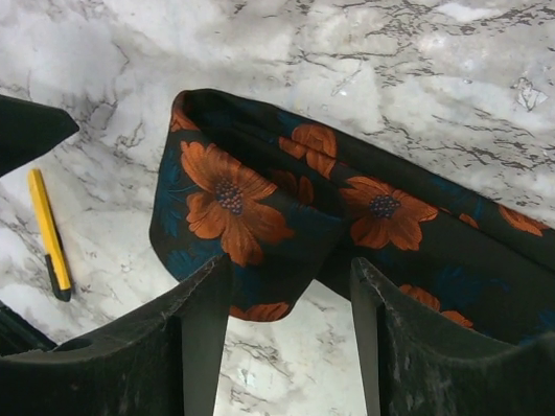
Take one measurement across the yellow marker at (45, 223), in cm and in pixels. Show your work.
Physical size ≈ 10.1 cm
Endpoints: (32, 170), (66, 300)
Size in the image = √((66 - 32)² + (300 - 170)²) = 134 px
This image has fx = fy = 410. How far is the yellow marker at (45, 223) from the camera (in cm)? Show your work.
Depth = focal length × physical size / size in the image = 410 × 10.1 / 134 = 30.9 cm
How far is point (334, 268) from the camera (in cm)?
18.7
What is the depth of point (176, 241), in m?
0.17
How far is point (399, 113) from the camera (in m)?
0.17
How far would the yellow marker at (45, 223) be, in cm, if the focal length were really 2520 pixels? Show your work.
Depth = focal length × physical size / size in the image = 2520 × 10.1 / 134 = 189.9 cm
